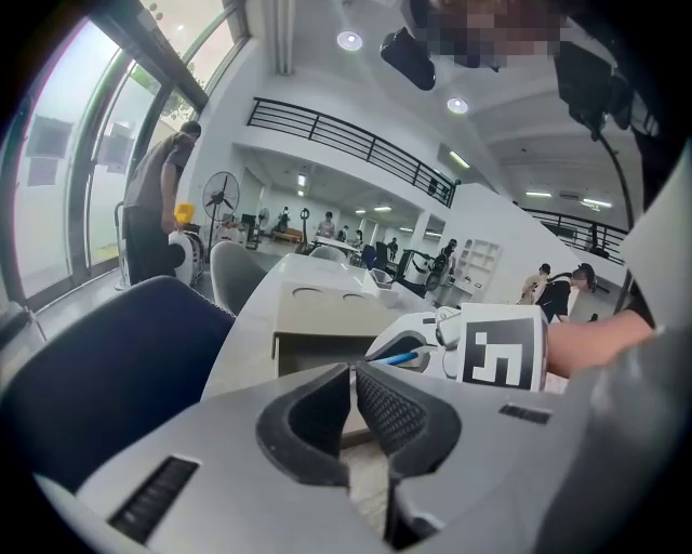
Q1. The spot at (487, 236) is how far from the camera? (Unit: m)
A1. Around 3.066 metres.

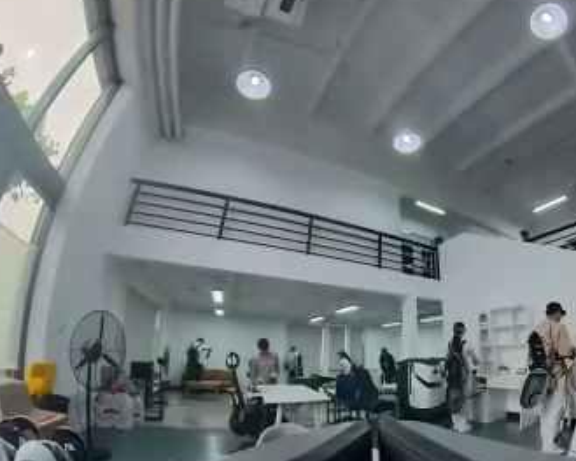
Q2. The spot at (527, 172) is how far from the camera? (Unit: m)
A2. Around 4.913 metres.

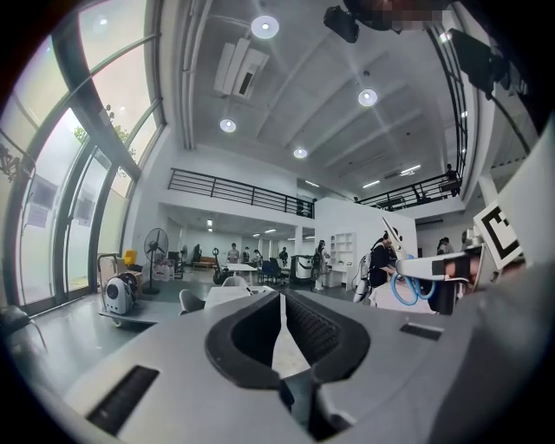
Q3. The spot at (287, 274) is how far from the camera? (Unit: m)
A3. Around 3.833 metres.

